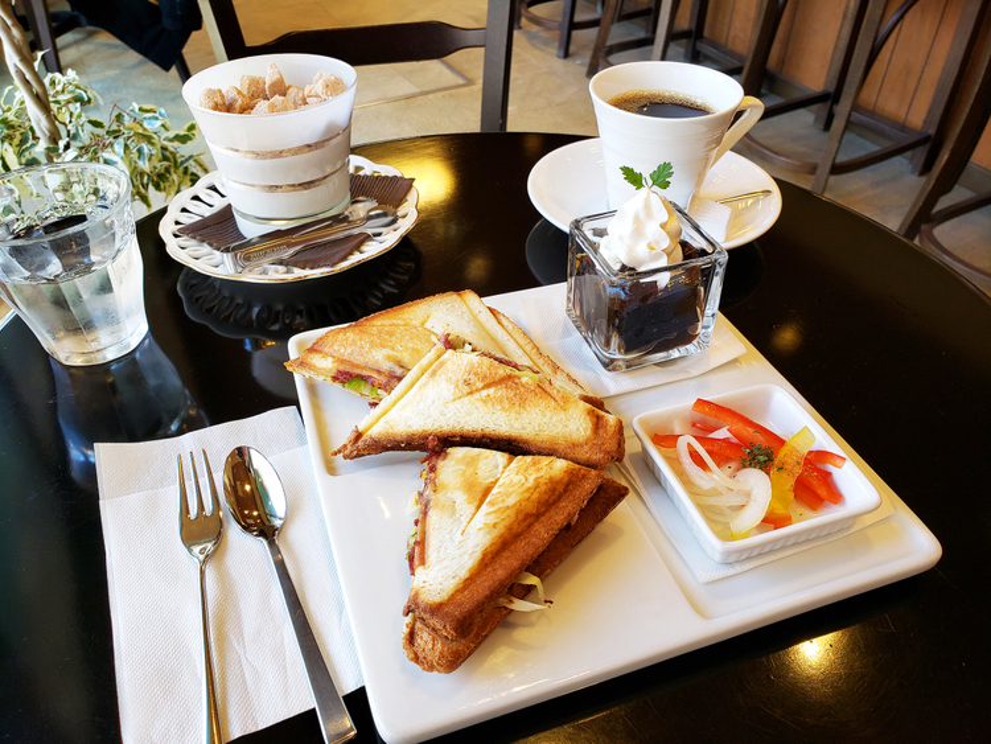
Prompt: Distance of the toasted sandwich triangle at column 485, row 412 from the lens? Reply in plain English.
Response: From the viewpoint of this photo, the toasted sandwich triangle at column 485, row 412 is 15.9 in away.

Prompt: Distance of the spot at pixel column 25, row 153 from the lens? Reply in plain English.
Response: From the viewpoint of this photo, the spot at pixel column 25, row 153 is 24.0 in away.

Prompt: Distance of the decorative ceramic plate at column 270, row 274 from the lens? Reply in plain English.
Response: From the viewpoint of this photo, the decorative ceramic plate at column 270, row 274 is 19.6 in away.

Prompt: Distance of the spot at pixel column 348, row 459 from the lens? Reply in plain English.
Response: From the viewpoint of this photo, the spot at pixel column 348, row 459 is 16.0 in away.

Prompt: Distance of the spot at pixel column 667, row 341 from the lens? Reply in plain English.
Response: From the viewpoint of this photo, the spot at pixel column 667, row 341 is 17.8 in away.

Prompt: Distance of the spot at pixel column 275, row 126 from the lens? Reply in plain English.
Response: From the viewpoint of this photo, the spot at pixel column 275, row 126 is 18.7 in away.

